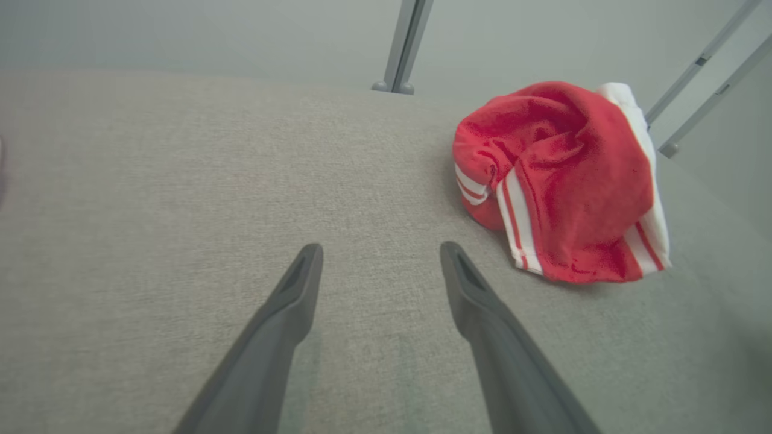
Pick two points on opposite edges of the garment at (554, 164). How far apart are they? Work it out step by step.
Physical size ≈ 14.5 cm
Endpoints: (541, 82), (574, 283)
Size in the image = √((574 − 541)² + (283 − 82)²) = 204 px
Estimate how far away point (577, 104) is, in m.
0.187
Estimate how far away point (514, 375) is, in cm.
6.0
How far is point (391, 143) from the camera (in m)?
0.277
